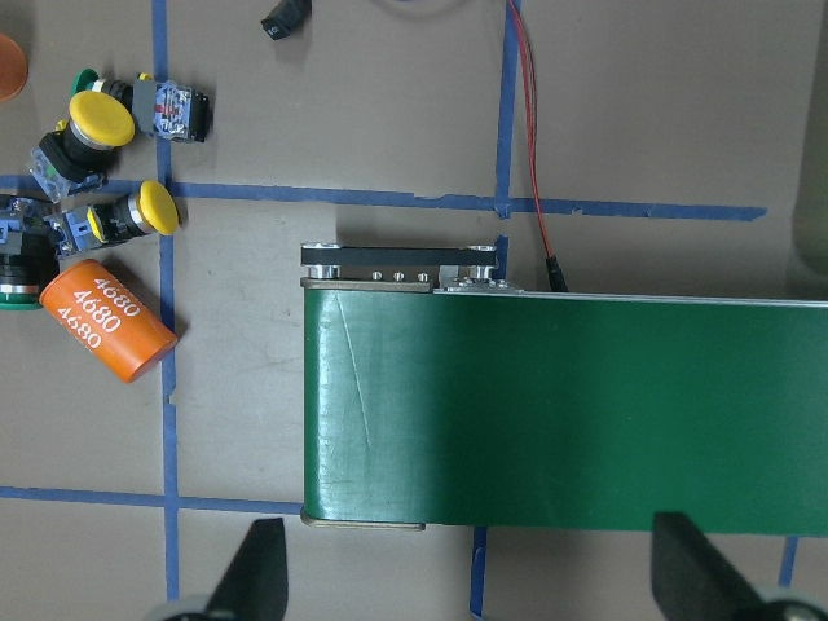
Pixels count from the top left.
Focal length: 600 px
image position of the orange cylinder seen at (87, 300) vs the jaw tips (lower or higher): higher
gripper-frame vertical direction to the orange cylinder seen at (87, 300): up
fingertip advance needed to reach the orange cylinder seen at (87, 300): 241 mm
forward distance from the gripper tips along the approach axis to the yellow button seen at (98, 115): 226 mm
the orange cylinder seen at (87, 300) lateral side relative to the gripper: left
